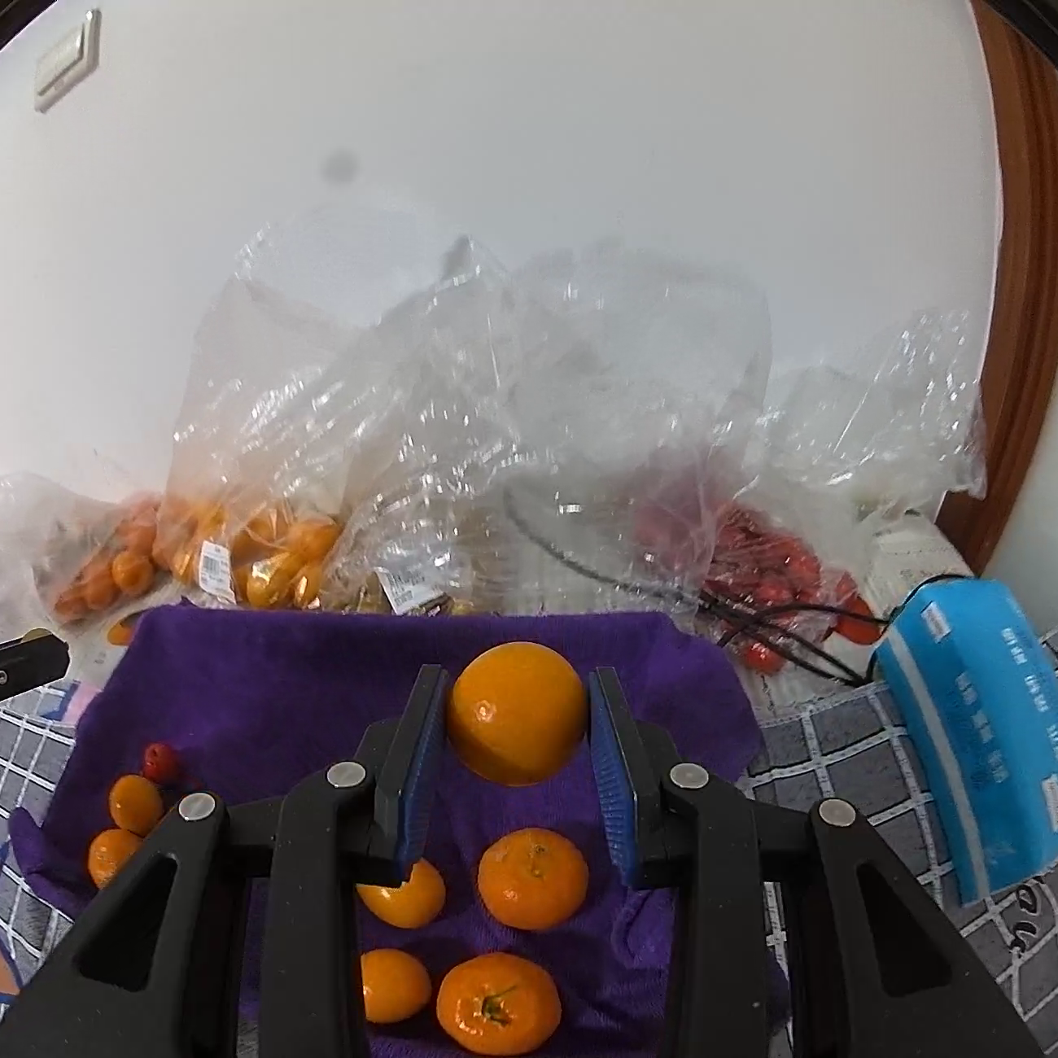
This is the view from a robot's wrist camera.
Q1. Would the red fruit near column 162, row 766 be cut away before the middle if you cropped the photo bit by bit from its left side?
A1. yes

Q2. If a second camera were placed far out along the first camera's view direction, facing back at it, which object would it see as closer, the large orange near column 518, row 714 or the red fruit near column 162, row 766?
A2. the red fruit

Q3. With only the camera's flash as light, would the large orange near column 518, row 714 receive more flash light than the red fruit near column 162, row 766?
A3. yes

Q4. If you cut out the red fruit near column 162, row 766 and the large orange near column 518, row 714 and pasted them in a row keeping their left-to-right order, which would be leftmost, the red fruit near column 162, row 766 or the large orange near column 518, row 714?
A4. the red fruit

